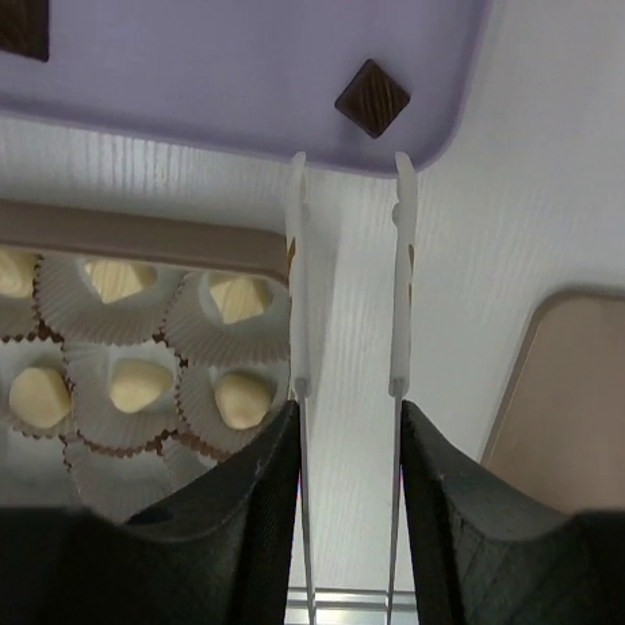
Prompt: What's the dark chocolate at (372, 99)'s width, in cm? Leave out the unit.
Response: 2.6

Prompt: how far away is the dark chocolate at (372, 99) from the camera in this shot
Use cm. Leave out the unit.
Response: 24.2

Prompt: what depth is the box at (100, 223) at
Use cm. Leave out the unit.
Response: 25.3

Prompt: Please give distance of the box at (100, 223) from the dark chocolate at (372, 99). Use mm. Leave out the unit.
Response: 142

